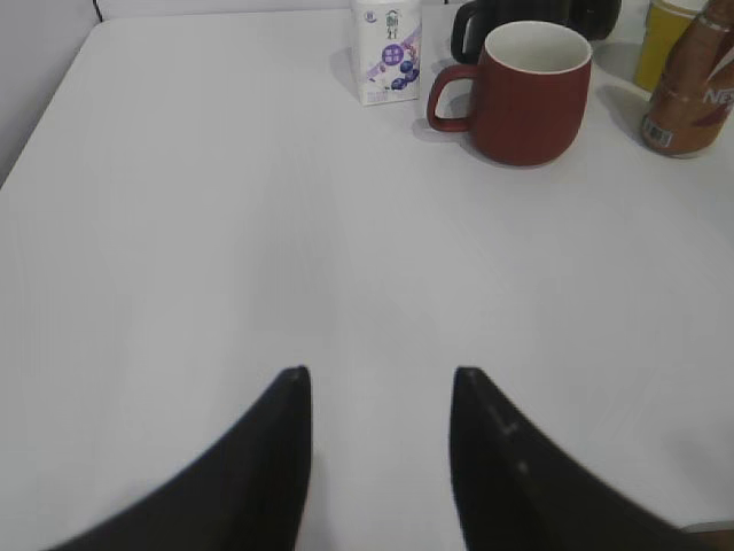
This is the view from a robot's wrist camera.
Subtracting the depth of point (x=327, y=437) from that of point (x=18, y=222) gives 11.7 centimeters.
Subtracting the depth of point (x=102, y=445) from that of point (x=249, y=43) gives 29.5 centimeters.
Subtracting the depth of point (x=405, y=323) from that of point (x=695, y=121) gives 7.5 centimeters.
